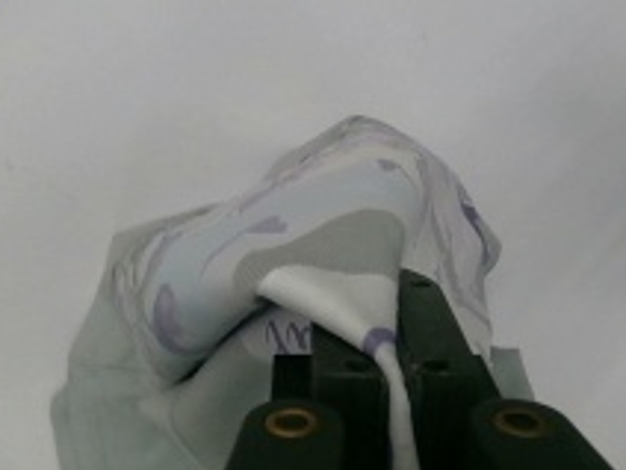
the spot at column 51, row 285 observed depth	36.3 centimetres
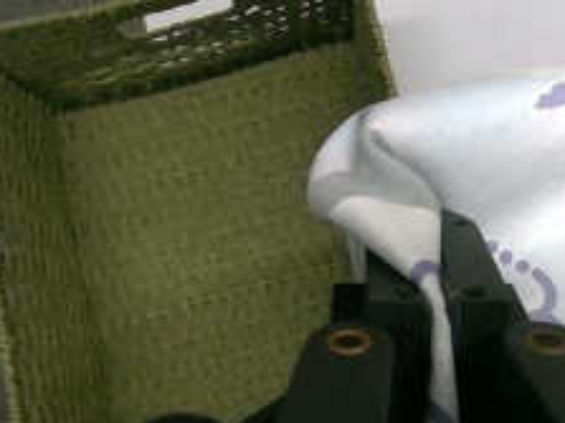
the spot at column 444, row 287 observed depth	8.6 centimetres
